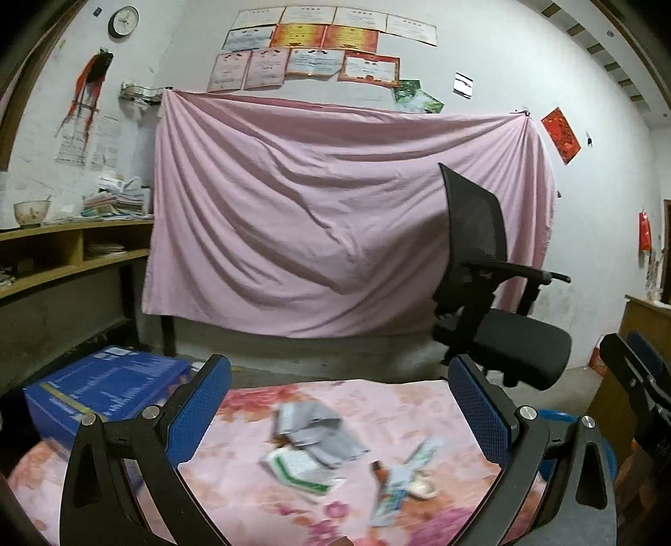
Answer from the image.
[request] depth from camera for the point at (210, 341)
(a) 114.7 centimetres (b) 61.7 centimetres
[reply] (a)
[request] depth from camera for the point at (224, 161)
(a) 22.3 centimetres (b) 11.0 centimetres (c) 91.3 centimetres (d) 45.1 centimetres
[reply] (c)
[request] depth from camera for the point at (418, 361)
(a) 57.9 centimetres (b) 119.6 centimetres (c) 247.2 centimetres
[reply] (b)
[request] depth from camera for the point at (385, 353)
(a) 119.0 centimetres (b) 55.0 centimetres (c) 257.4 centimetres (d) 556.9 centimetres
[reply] (a)
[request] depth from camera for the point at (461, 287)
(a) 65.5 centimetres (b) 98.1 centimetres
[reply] (a)
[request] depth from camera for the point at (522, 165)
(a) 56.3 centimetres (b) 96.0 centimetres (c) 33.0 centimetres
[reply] (b)
